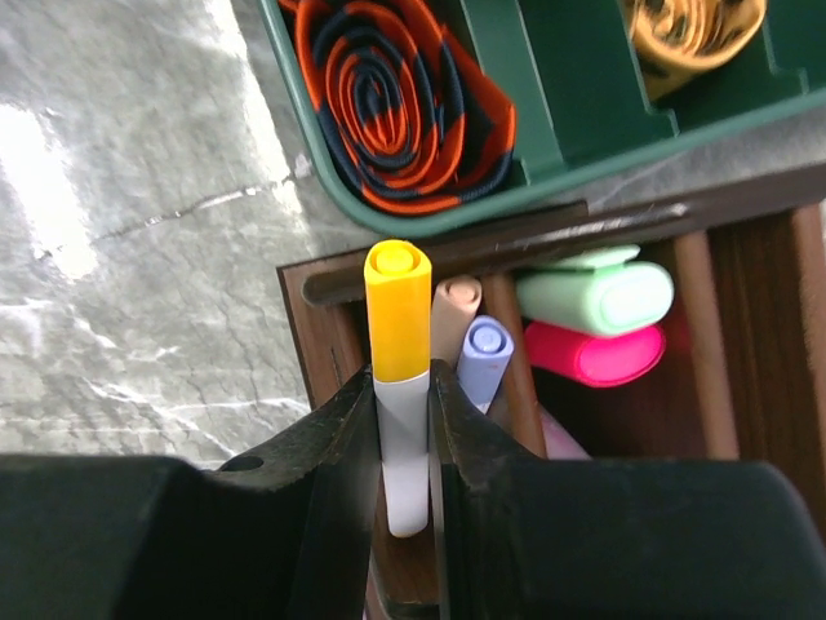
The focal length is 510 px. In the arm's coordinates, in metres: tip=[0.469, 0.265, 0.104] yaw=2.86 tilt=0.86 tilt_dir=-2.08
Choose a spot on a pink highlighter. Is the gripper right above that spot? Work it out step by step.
Pink highlighter: pixel (598, 362)
Going straight down, the gripper lands at: (365, 339)
Error right in the image ≈ 0.041 m
Error up in the image ≈ 0.006 m, after correcting for the viewing angle (in raw pixels, the point is below the landing spot)
Image right, in the arm's axes = (cos(yaw), sin(yaw)) = (cos(2.86), sin(2.86)) = (-0.961, 0.278)
Image up, in the arm's axes = (-sin(yaw), cos(yaw)) = (-0.278, -0.961)
Move = error right · image right + error up · image up = 0.041 · (-0.961, 0.278) + 0.006 · (-0.278, -0.961) = (-0.041, 0.006) m
Target = tip + move = (0.469, 0.265) + (-0.041, 0.006) = (0.428, 0.271) m
Length of the move = √((-0.041)² + 0.006²) = 0.041 m
Lined up (within 0.02 m)? 0.041 ≥ 0.02, so no
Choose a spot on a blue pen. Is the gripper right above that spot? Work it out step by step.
Blue pen: pixel (488, 342)
Going straight down, the gripper lands at: (365, 339)
Error right in the image ≈ 0.016 m
Error up in the image ≈ 0.011 m
Image right, in the arm's axes = (cos(yaw), sin(yaw)) = (cos(2.86), sin(2.86)) = (-0.961, 0.278)
Image up, in the arm's axes = (-sin(yaw), cos(yaw)) = (-0.278, -0.961)
Move = error right · image right + error up · image up = 0.016 · (-0.961, 0.278) + 0.011 · (-0.278, -0.961) = (-0.018, -0.006) m
Target = tip + move = (0.469, 0.265) + (-0.018, -0.006) = (0.451, 0.259) m
Length of the move = √((-0.018)² + (-0.006)²) = 0.019 m
Lined up (within 0.02 m)? 0.019 < 0.02, so yes
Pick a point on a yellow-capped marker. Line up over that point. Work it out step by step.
Yellow-capped marker: pixel (396, 268)
Going straight down, the gripper lands at: (365, 339)
Error right in the image ≈ -0.012 m, after correcting for the viewing angle (in raw pixels, the point is right of the landing spot)
Error up in the image ≈ 0.028 m
Image right, in the arm's axes = (cos(yaw), sin(yaw)) = (cos(2.86), sin(2.86)) = (-0.961, 0.278)
Image up, in the arm's axes = (-sin(yaw), cos(yaw)) = (-0.278, -0.961)
Move = error right · image right + error up · image up = -0.012 · (-0.961, 0.278) + 0.028 · (-0.278, -0.961) = (0.004, -0.030) m
Target = tip + move = (0.469, 0.265) + (0.004, -0.030) = (0.473, 0.235) m
Length of the move = √(0.004² + (-0.030)²) = 0.030 m
Lined up already (within 0.02 m)? 0.030 ≥ 0.02, so no
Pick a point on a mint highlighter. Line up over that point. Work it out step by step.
Mint highlighter: pixel (603, 293)
Going straight down, the gripper lands at: (365, 339)
Error right in the image ≈ 0.036 m
Error up in the image ≈ 0.023 m
Image right, in the arm's axes = (cos(yaw), sin(yaw)) = (cos(2.86), sin(2.86)) = (-0.961, 0.278)
Image up, in the arm's axes = (-sin(yaw), cos(yaw)) = (-0.278, -0.961)
Move = error right · image right + error up · image up = 0.036 · (-0.961, 0.278) + 0.023 · (-0.278, -0.961) = (-0.041, -0.012) m
Target = tip + move = (0.469, 0.265) + (-0.041, -0.012) = (0.428, 0.253) m
Length of the move = √((-0.041)² + (-0.012)²) = 0.043 m
Lined up already (within 0.02 m)? 0.043 ≥ 0.02, so no
